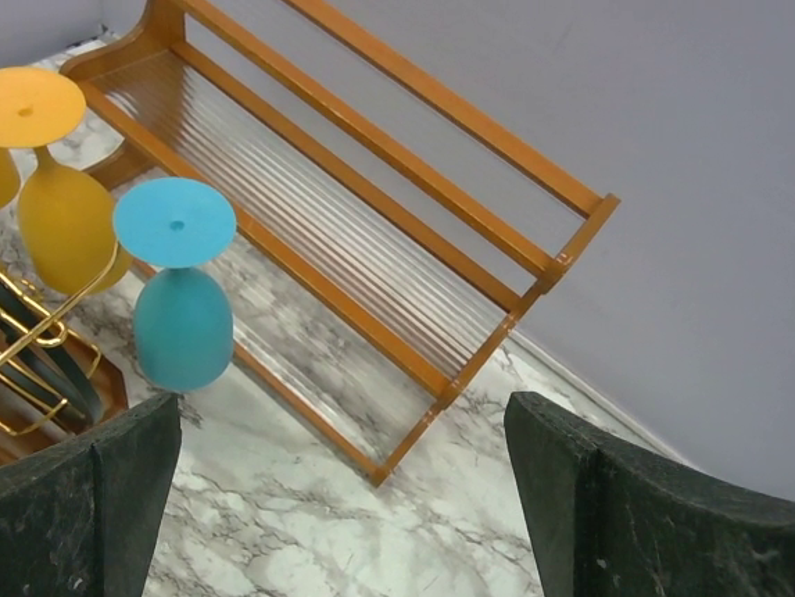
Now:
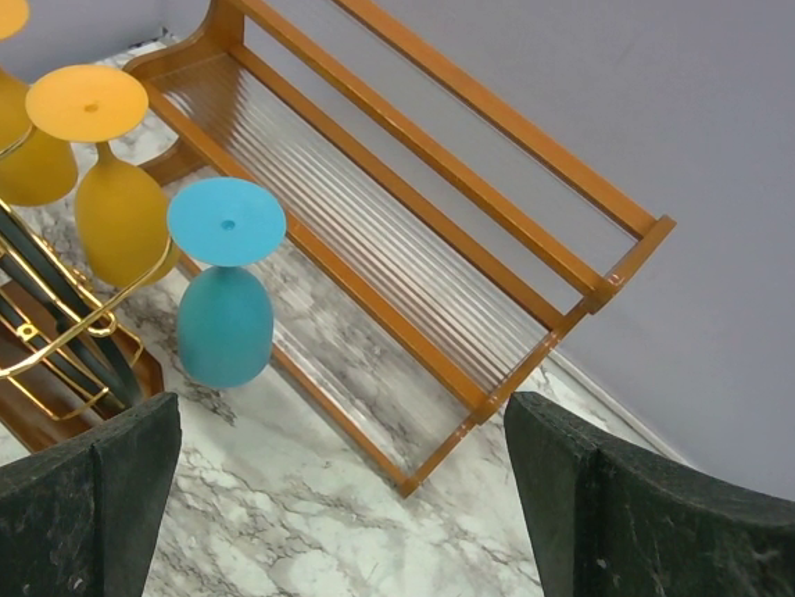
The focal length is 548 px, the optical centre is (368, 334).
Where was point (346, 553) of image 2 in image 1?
[321, 546]
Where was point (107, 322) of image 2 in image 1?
[57, 332]
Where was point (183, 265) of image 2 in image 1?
[138, 269]
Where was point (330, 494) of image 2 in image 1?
[303, 489]
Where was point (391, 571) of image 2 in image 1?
[368, 560]
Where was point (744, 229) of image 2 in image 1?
[687, 203]
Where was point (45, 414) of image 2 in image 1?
[2, 430]
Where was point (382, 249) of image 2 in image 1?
[338, 241]
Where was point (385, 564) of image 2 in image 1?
[360, 554]
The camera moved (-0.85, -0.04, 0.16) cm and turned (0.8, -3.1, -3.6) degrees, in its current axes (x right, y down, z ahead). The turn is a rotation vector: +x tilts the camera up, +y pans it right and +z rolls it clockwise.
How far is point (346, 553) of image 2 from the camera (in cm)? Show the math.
Match in image 1: (321, 546)
Lens distortion: small
With the camera's turn undone = (321, 546) rotated by (-0.8, 3.1, 3.6) degrees = (337, 552)
Parallax in x = 337 - 346 = -9 px, too small to triangulate
Depth ≈ 51.8 cm
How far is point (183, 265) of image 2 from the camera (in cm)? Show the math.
Match in image 1: (138, 269)
Lens distortion: small
With the camera's turn undone = (138, 269) rotated by (-0.8, 3.1, 3.6) degrees = (177, 265)
Parallax in x = 177 - 183 = -6 px, too small to triangulate
Depth ≈ 63.3 cm
